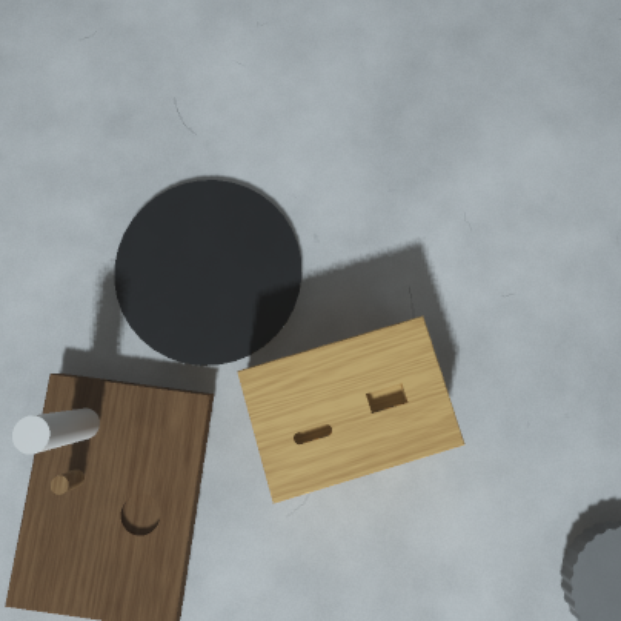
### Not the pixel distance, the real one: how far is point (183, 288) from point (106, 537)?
11.4cm.

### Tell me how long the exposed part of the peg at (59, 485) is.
2.0cm.

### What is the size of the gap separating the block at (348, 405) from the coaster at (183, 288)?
0.7cm.

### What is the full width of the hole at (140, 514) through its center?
1.7cm.

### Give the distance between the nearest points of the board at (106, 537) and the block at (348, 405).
1.7cm.

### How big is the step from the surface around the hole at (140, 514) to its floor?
0.3cm.

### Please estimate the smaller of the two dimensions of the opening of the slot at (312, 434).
0.5cm.

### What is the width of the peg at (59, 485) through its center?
0.8cm.

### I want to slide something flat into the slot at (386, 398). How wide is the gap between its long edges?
0.8cm.

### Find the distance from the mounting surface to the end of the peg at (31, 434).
6.0cm.

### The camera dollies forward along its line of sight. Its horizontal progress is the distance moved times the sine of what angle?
5°.

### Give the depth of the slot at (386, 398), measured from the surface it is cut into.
0.7cm.

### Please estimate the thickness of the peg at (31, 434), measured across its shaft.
1.4cm.

